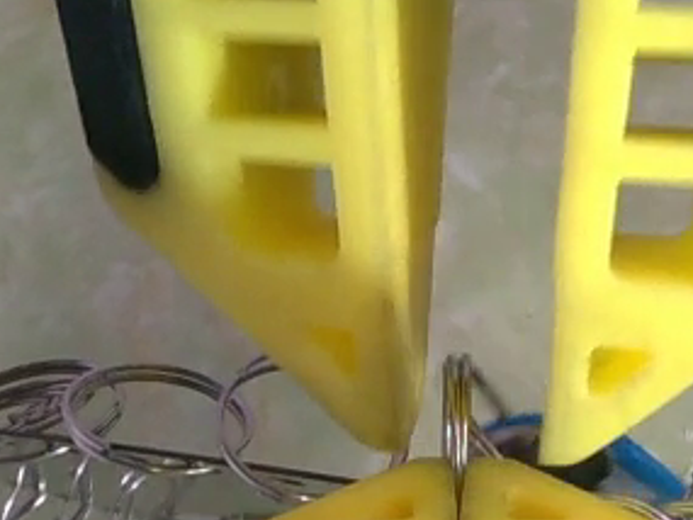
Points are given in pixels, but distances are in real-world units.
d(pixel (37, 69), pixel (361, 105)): 0.419 m.
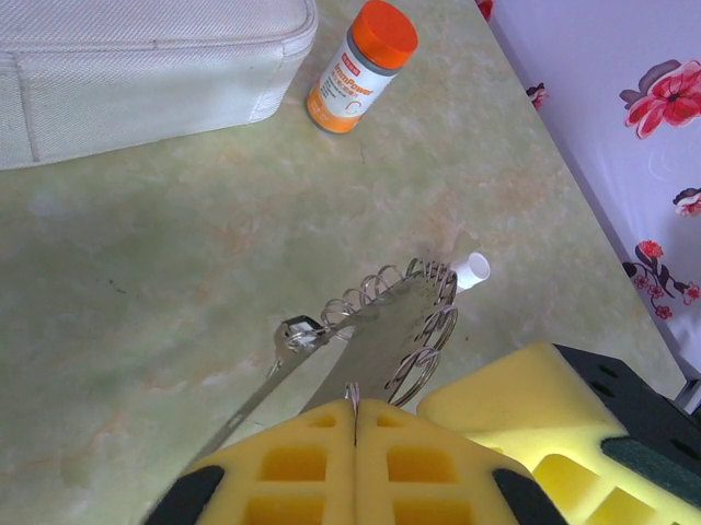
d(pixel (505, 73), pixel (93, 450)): 0.663 m.
